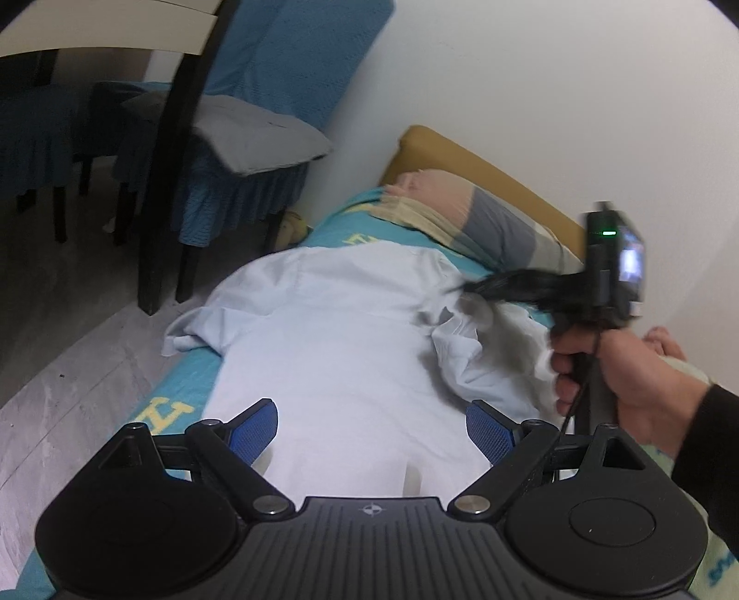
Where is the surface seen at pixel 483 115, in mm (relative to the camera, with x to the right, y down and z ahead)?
(339, -628, 874)

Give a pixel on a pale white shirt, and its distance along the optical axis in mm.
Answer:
[337, 332], 289 mm

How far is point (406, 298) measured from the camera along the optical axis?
0.353 metres

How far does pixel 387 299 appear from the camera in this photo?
34.5cm

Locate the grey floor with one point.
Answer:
(69, 360)

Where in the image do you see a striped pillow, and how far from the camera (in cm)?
(467, 217), 60.9 cm

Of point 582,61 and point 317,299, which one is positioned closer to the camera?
point 317,299

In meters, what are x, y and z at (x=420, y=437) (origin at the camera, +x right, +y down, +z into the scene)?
(0.034, 0.083, 0.238)

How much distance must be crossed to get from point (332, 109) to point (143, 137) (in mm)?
486

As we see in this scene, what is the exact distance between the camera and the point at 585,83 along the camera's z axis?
723 mm

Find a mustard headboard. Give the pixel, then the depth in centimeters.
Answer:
[485, 171], 86.7 centimeters

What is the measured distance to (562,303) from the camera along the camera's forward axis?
0.787 feet

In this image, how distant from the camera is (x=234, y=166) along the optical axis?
1.719 feet

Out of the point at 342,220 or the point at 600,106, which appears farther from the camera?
the point at 600,106

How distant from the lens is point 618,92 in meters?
0.695

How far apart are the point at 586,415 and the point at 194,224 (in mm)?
727

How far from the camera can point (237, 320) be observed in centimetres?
25.5

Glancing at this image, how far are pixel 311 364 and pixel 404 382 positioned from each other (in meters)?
0.076

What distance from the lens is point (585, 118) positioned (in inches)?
30.80

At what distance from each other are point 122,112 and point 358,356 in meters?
0.853

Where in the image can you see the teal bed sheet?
(332, 232)

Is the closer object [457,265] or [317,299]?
[317,299]

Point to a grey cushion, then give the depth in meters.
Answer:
(258, 135), 0.603 meters
